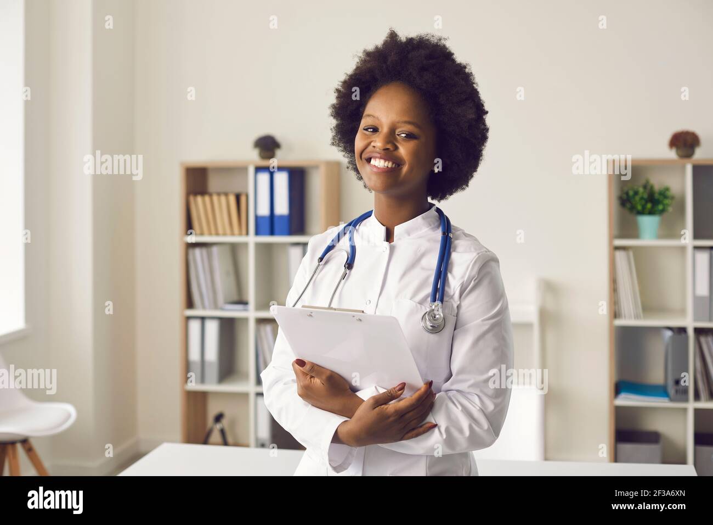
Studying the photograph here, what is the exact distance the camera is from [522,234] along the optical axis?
3297 millimetres

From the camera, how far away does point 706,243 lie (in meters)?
2.93

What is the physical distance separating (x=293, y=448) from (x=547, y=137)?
2.08 m

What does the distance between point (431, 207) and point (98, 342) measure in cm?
262

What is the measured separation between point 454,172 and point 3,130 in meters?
2.60

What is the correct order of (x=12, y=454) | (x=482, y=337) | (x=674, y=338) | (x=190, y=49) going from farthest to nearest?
1. (x=190, y=49)
2. (x=674, y=338)
3. (x=12, y=454)
4. (x=482, y=337)

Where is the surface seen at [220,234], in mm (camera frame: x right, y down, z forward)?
(-710, -147, 3254)

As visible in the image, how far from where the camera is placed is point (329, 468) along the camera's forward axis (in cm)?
103

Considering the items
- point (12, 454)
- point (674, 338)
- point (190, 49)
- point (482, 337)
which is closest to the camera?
point (482, 337)

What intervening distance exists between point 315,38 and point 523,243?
5.15 ft

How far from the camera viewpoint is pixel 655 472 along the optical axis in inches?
55.2

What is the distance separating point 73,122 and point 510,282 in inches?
94.8

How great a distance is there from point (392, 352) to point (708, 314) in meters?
2.60

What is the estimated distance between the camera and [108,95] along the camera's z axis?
10.8ft

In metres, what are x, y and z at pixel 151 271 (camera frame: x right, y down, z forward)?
(-1.18, 0.05, 3.60)

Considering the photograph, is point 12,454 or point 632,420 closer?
point 12,454

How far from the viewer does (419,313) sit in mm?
1032

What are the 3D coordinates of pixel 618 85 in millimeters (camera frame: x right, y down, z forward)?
(1343, -904, 3201)

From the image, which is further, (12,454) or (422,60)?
(12,454)

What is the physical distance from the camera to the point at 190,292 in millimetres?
3291

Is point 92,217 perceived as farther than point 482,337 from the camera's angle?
Yes

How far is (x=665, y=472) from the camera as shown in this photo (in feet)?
4.62

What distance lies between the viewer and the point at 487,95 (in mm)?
3289
